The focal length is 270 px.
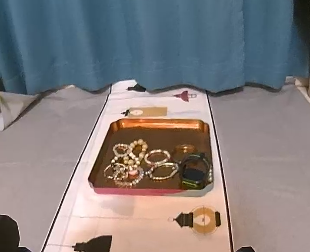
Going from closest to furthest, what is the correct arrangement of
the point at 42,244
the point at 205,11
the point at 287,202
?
the point at 42,244
the point at 287,202
the point at 205,11

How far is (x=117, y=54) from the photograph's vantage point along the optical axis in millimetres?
867

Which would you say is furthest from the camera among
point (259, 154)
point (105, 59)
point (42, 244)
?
point (105, 59)

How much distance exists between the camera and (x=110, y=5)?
0.77 m

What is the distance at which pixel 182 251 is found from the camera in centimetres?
38.7

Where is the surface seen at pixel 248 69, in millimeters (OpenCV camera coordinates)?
(292, -186, 798)

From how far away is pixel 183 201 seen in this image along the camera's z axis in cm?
47.7

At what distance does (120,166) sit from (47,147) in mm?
235

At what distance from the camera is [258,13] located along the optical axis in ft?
2.31

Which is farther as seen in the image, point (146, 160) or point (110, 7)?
point (110, 7)

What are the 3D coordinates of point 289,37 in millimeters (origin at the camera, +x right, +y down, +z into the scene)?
(398, -278, 698)

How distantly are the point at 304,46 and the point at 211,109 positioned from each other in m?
0.41

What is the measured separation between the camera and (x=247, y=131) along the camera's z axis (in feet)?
2.15

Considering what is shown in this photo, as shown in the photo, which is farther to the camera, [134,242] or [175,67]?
[175,67]

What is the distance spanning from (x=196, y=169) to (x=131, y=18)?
0.50 meters

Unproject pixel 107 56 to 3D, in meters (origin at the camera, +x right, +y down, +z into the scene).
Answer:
(-0.151, -0.233, 0.858)

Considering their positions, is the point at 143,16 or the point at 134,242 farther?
the point at 143,16

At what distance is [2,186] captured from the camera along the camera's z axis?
55.1cm

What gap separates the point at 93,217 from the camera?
459 mm

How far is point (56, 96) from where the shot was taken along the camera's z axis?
36.70 inches

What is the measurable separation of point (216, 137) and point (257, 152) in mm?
107

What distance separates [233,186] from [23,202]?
43.8cm

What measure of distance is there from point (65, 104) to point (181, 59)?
41.1cm
